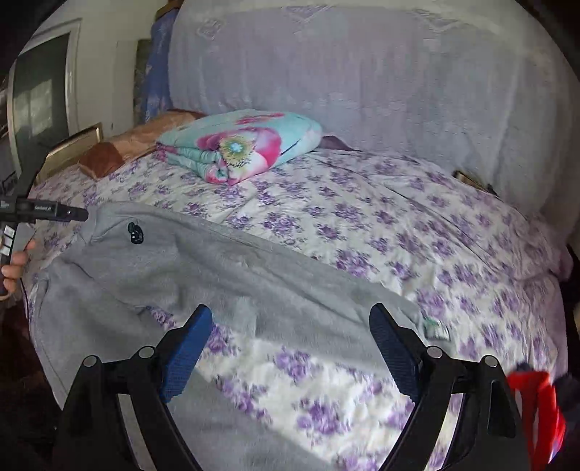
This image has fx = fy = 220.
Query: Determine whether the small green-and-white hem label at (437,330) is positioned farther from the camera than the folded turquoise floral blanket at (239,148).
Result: No
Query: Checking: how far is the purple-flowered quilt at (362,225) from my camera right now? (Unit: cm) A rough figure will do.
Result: Roughly 46 cm
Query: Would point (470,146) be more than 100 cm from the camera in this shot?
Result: No
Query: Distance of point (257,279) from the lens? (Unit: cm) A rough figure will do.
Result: Roughly 33 cm
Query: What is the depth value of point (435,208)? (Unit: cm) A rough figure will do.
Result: Roughly 49 cm
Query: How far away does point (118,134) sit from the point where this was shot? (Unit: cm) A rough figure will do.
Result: Roughly 62 cm
